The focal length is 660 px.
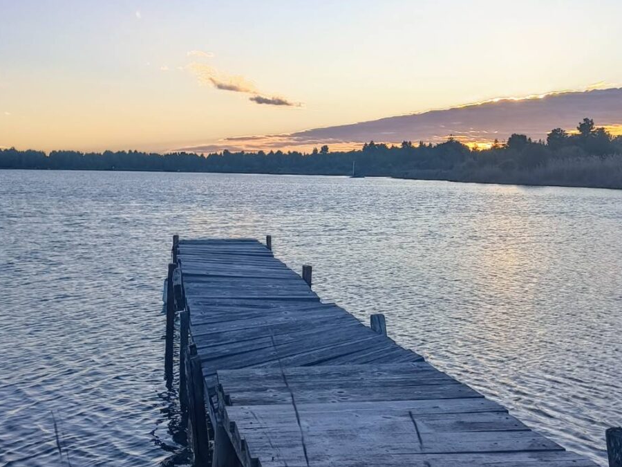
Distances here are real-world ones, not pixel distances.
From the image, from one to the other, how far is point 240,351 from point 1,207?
63293 mm

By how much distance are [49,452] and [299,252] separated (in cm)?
2339

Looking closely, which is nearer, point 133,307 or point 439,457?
point 439,457

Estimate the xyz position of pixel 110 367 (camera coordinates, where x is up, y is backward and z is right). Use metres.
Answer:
(-2.67, -13.09, -3.99)

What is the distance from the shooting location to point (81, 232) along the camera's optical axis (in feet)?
136

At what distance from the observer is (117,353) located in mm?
14128

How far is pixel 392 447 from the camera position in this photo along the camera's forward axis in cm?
491

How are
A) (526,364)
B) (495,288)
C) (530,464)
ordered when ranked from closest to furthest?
(530,464) < (526,364) < (495,288)

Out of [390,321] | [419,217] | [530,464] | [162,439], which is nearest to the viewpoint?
[530,464]

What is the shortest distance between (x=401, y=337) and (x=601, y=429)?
18.8 feet

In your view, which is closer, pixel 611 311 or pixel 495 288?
pixel 611 311

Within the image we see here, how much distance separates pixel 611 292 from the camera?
2211 centimetres

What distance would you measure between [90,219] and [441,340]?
42418 millimetres

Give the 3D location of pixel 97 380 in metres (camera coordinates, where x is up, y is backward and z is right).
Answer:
(-2.75, -12.26, -3.98)

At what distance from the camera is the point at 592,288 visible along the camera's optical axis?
23089 mm

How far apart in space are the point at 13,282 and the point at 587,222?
43089mm

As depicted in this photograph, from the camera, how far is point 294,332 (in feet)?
30.5

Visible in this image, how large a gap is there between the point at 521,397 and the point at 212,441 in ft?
17.3

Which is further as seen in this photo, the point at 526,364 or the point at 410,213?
the point at 410,213

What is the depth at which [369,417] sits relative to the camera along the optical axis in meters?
5.51

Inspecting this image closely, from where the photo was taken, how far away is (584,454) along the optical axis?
8961 millimetres

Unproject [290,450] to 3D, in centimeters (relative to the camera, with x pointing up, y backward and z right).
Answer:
(-156, -474, -15)

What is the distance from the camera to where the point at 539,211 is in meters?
67.3
